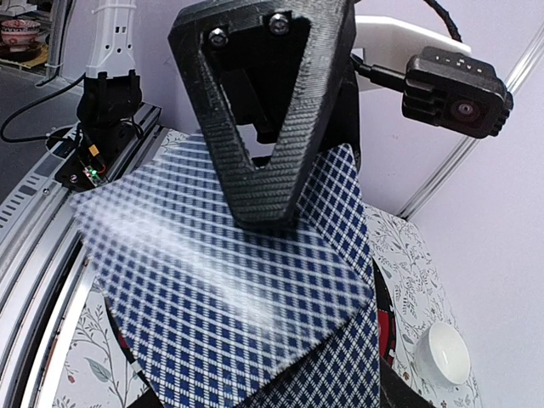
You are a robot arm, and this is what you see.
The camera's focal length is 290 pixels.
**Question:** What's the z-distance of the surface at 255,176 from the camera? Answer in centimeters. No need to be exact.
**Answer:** 7 cm

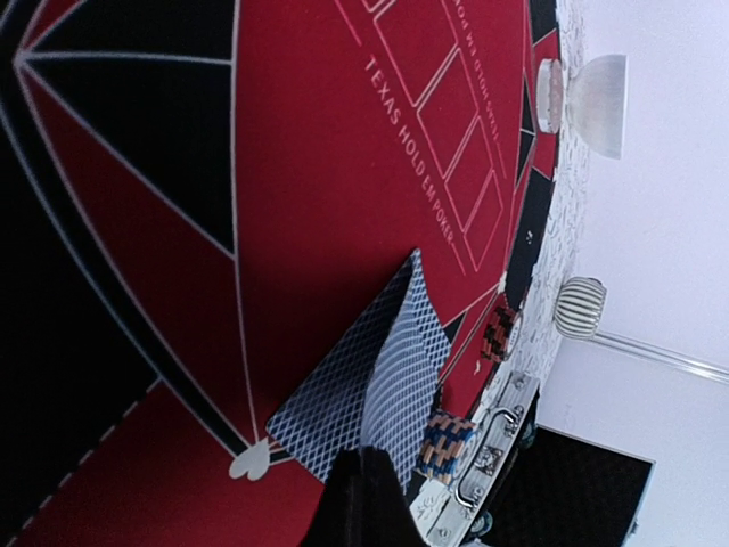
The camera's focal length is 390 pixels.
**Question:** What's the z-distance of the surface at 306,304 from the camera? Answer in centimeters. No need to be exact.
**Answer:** 11 cm

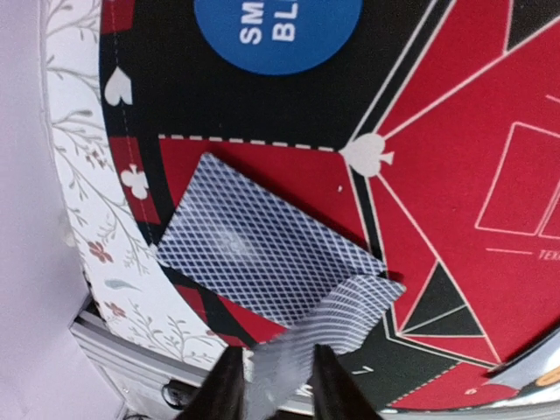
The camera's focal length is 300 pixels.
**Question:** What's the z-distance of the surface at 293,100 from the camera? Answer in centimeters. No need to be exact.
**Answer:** 9 cm

